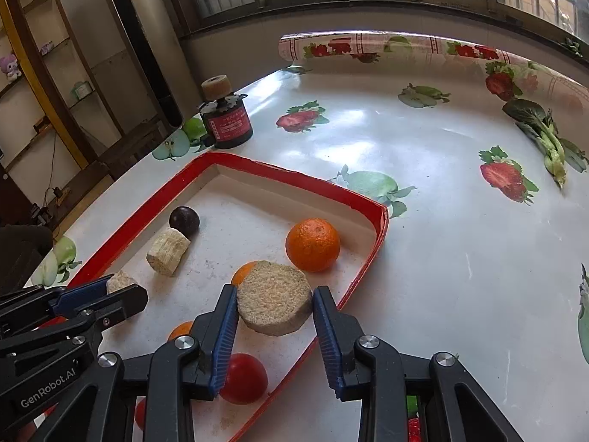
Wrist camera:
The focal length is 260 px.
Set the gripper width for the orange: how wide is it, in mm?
36 mm.
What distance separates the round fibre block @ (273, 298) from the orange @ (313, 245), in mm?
57 mm.
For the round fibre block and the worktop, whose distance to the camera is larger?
The worktop.
